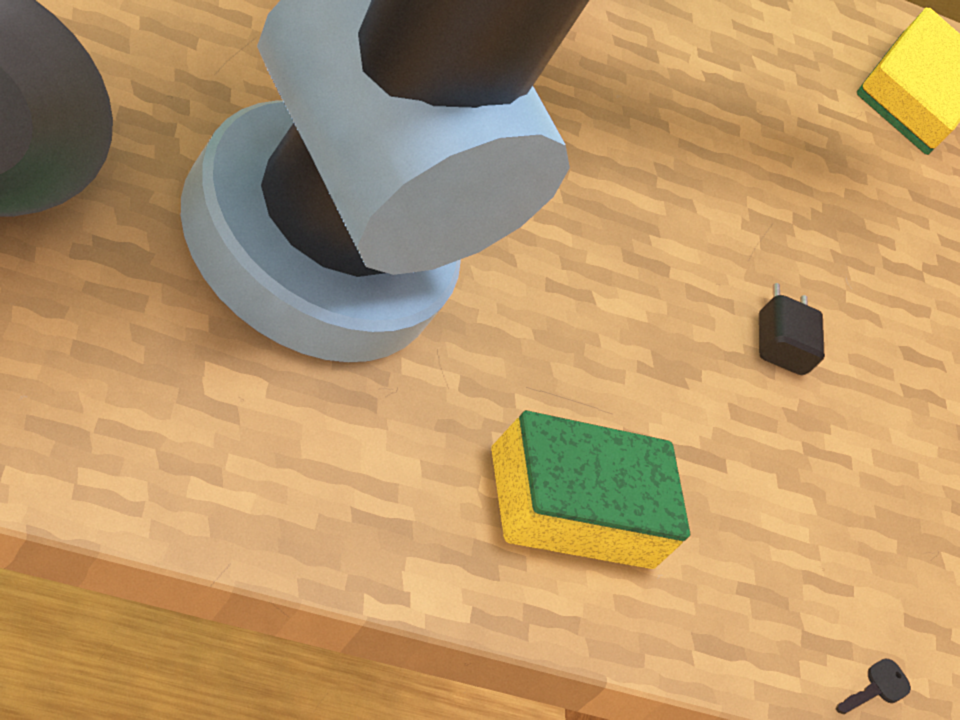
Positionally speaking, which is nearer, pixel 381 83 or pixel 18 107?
pixel 381 83

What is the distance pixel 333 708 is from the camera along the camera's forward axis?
85.74 inches

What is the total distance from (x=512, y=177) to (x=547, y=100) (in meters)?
0.277

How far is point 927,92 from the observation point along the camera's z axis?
1.480 metres

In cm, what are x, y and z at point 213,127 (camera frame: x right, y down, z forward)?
(-13.7, -12.0, 118.6)

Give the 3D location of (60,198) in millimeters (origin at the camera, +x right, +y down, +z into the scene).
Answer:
(-197, -76, 1078)

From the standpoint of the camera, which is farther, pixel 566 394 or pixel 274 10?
pixel 566 394

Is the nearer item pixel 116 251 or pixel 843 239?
pixel 116 251

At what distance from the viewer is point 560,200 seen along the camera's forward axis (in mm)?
1289

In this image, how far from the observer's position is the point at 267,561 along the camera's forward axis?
1.046 metres

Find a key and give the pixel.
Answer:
(879, 686)

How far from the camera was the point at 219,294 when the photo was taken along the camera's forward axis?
111.6 centimetres

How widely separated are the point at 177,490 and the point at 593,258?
1.071 ft

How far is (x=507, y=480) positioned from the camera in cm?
113.0

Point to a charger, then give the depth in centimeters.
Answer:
(791, 333), 128.4 centimeters

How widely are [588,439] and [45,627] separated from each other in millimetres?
1053

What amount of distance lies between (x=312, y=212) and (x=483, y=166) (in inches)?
3.96

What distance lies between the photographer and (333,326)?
1.107 m

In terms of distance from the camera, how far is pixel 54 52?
1138 mm
